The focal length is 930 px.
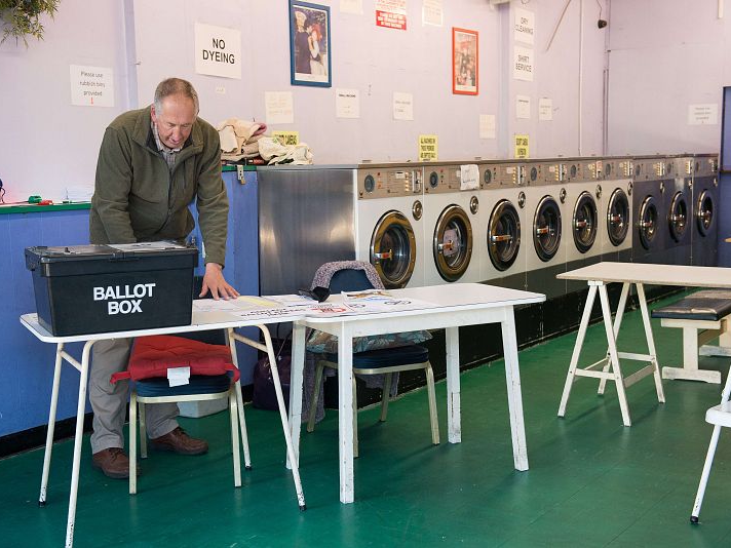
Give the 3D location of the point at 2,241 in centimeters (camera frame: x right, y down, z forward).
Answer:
(-156, -14, 396)

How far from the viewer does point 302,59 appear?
5.84 metres

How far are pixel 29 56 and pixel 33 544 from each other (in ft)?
7.59

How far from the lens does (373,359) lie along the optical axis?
3.98m

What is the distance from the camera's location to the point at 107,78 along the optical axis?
466cm

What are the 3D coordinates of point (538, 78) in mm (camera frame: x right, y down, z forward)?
(1563, -1768, 8391)

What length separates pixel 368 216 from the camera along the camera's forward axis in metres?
4.86

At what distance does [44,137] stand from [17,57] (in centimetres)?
38

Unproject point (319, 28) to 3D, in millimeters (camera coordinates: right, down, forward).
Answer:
(-295, -1587, 5978)

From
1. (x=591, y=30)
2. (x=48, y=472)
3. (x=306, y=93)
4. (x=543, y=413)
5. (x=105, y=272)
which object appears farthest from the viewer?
(x=591, y=30)

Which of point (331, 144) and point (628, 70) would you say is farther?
point (628, 70)

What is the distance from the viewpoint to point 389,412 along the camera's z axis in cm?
476

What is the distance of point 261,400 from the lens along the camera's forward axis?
482 cm

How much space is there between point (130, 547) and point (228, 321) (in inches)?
32.1

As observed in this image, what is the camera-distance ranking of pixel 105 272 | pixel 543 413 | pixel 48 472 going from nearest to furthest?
pixel 105 272
pixel 48 472
pixel 543 413

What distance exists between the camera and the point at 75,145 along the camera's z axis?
4.53 meters

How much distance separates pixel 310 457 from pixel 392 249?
1.50 metres

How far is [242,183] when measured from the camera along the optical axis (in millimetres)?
4799

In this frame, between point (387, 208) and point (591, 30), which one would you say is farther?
point (591, 30)

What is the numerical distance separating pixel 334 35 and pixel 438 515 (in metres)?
3.71

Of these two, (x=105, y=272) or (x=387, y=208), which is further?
(x=387, y=208)

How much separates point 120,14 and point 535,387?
3.01m

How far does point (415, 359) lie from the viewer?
4073 millimetres
